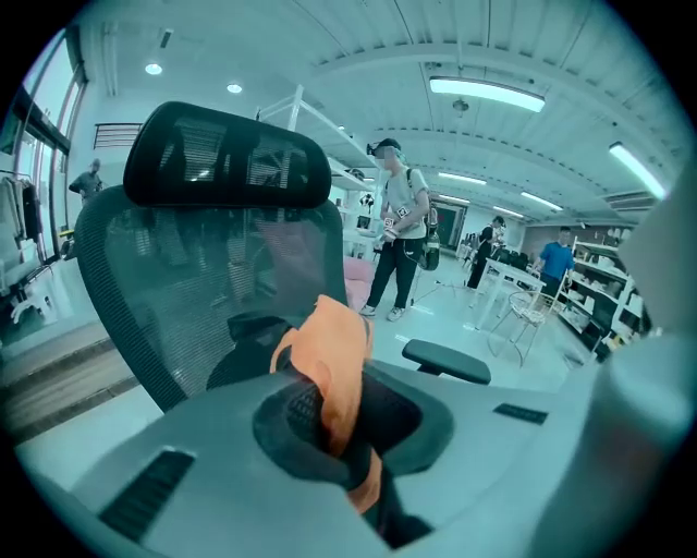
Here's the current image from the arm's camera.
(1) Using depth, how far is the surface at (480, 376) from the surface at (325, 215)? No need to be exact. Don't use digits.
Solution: five hundred sixty-nine millimetres
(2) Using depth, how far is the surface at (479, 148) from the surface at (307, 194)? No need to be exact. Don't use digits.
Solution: three thousand seven hundred thirty-five millimetres
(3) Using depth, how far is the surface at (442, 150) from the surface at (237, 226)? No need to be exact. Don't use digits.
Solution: four thousand three hundred ninety-one millimetres
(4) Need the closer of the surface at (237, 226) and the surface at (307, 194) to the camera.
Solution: the surface at (237, 226)
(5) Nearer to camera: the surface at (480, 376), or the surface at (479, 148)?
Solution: the surface at (480, 376)
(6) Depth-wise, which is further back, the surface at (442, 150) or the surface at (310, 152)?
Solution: the surface at (442, 150)
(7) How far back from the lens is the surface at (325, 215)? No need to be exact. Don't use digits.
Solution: four hundred millimetres
